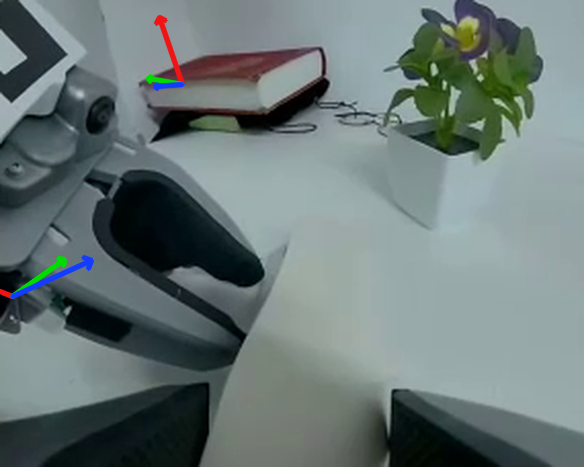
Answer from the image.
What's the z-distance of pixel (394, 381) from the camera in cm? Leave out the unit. 13.4
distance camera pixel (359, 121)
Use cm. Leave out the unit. 42.9
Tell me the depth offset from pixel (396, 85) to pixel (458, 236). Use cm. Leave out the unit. -22.7
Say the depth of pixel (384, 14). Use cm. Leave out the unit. 38.4
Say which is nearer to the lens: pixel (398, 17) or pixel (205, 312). pixel (205, 312)
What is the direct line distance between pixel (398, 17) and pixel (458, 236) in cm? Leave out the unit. 35.4
